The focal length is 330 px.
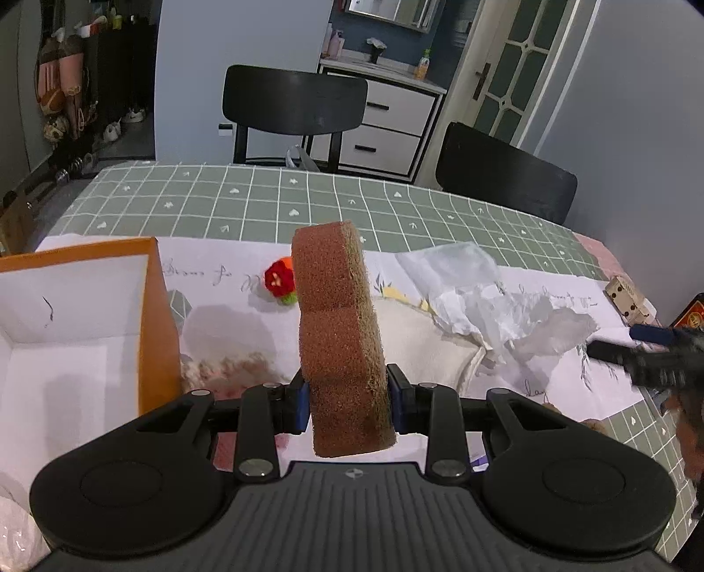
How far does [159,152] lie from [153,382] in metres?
2.07

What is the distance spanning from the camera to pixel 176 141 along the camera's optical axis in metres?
1.63

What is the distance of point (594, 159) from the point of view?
0.79m

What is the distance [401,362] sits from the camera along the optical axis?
0.32 m

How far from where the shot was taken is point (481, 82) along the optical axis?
1.53 m

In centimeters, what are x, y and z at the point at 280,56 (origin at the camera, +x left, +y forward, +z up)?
(38.5, 138.1, 125.3)

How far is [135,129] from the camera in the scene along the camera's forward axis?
2224mm

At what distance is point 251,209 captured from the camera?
0.45m

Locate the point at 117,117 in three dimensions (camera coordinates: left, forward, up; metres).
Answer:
(2.138, 2.081, 1.594)

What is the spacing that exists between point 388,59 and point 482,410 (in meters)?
2.48

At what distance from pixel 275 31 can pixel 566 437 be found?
1.89 metres

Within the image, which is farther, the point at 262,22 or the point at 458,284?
the point at 262,22

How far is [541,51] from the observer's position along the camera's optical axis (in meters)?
1.01

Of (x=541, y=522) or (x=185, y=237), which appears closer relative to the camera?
(x=541, y=522)

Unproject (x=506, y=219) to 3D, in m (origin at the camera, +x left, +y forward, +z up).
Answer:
(-0.331, 0.640, 0.157)

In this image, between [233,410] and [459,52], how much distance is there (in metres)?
2.15

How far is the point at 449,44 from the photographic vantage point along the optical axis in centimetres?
159.7

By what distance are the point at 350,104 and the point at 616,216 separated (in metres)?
0.87

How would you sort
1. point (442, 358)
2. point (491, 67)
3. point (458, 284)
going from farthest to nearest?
point (491, 67) → point (458, 284) → point (442, 358)

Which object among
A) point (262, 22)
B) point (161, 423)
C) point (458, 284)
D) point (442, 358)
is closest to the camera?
point (161, 423)

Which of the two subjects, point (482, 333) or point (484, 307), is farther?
point (484, 307)

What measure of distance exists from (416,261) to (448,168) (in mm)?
382

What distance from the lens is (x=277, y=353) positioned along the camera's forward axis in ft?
0.99
